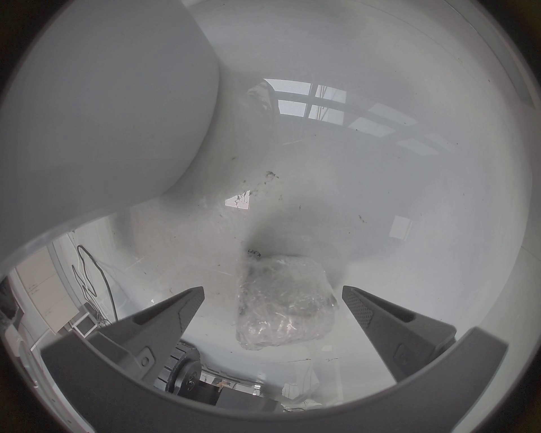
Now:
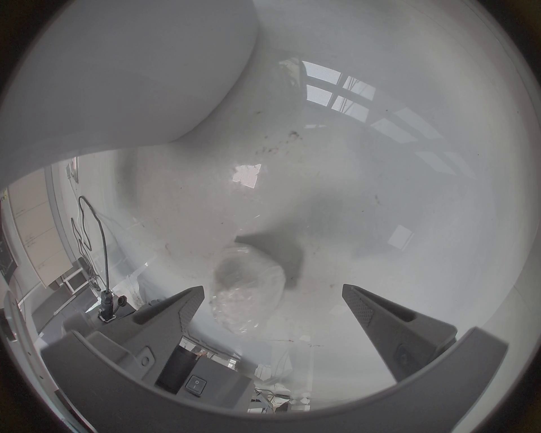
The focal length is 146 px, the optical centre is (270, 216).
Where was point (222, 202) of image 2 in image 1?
[216, 246]
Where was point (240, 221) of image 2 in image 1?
[236, 260]
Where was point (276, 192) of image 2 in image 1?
[263, 230]
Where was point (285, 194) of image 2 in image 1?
[272, 230]
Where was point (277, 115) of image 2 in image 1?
[250, 158]
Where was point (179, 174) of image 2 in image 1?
[170, 224]
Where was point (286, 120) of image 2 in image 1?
[260, 161]
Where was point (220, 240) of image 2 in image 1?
[221, 280]
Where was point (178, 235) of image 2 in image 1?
[181, 279]
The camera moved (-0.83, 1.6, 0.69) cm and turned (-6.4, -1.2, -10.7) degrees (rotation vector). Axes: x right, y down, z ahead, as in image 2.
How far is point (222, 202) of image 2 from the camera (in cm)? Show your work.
In image 1: (216, 246)
Lens distortion: small
Without the rotation = (216, 246) rotated by (6.4, 1.2, 10.7) degrees = (217, 219)
Disparity in y = 219 − 202 = 17 px
Pixels from centre = 219 − 216 = 3 px
Depth = (focal length × move down − pixels from centre × move ahead) / disparity = (146 × 1.6 − 3 × 0.69) / 17 = (233.6 − 2.07) / 17 = 231.53 / 17 = 13.6 cm
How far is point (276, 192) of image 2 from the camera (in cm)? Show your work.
In image 1: (263, 230)
Lens distortion: small
Without the rotation = (263, 230) rotated by (6.4, 1.2, 10.7) degrees = (265, 212)
Disparity in y = 212 − 192 = 20 px
Pixels from centre = 212 − 216 = -4 px
Depth = (focal length × move down − pixels from centre × move ahead) / disparity = (146 × 1.6 − (-4) × 0.69) / 20 = (233.6 − (-2.76)) / 20 = 236.36 / 20 = 11.8 cm
